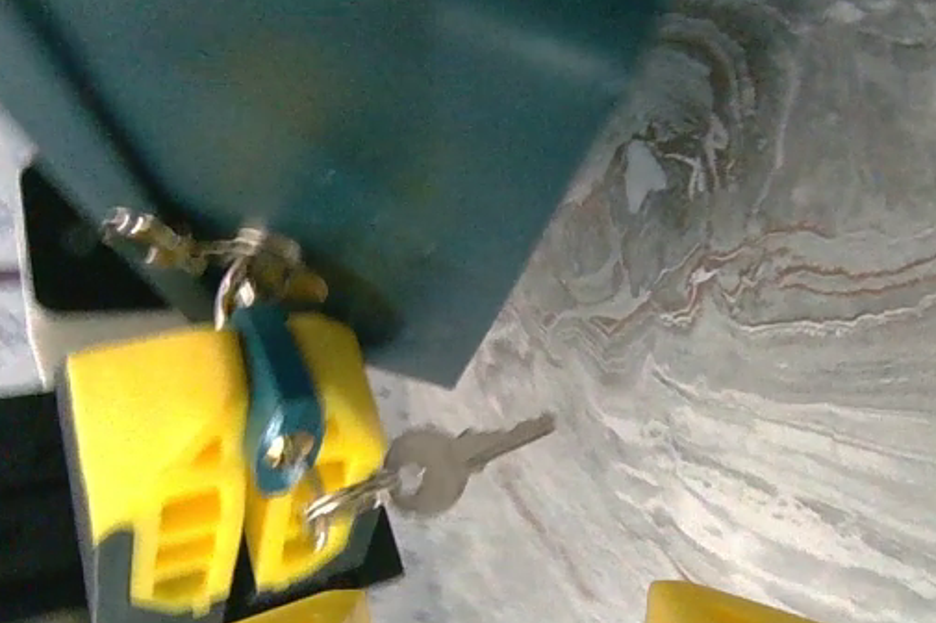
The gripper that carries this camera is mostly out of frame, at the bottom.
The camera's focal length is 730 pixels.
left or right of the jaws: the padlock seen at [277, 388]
The answer is left.
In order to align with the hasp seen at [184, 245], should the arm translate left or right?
Easy: left.
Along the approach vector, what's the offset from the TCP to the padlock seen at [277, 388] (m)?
That'd be 0.029 m.
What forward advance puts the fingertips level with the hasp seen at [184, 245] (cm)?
Roughly 4.9 cm ahead of the tips.
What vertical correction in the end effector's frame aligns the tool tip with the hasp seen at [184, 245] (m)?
Move 0.035 m up.
